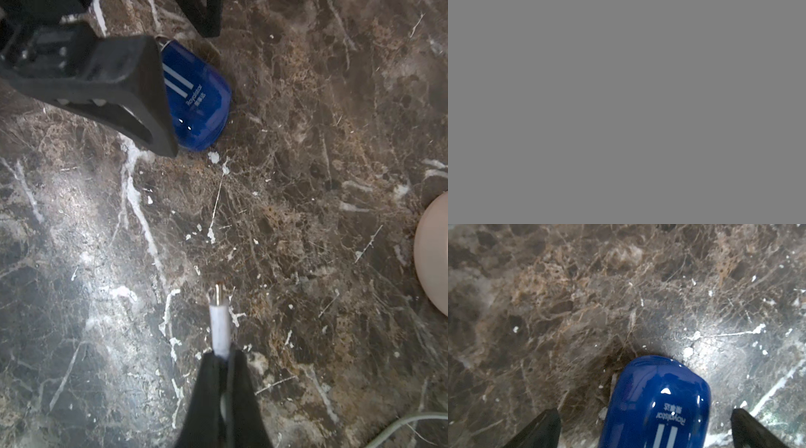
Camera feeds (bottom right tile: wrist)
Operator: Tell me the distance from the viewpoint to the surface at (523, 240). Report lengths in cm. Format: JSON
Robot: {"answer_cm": 10.0}
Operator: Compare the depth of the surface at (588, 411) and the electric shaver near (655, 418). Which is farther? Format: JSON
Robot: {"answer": "surface at (588, 411)"}
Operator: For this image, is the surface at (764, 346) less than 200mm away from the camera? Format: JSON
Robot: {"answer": true}
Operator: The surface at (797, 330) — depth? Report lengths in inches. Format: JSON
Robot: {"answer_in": 4.8}
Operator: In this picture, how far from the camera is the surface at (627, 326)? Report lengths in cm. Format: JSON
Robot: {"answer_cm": 11.1}
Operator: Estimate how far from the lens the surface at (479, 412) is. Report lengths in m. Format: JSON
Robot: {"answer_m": 0.113}
